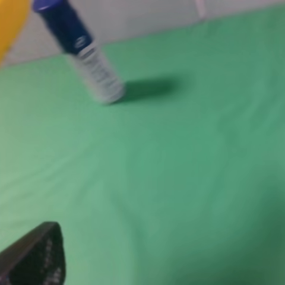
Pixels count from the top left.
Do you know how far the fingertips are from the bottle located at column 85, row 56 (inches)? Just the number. 17
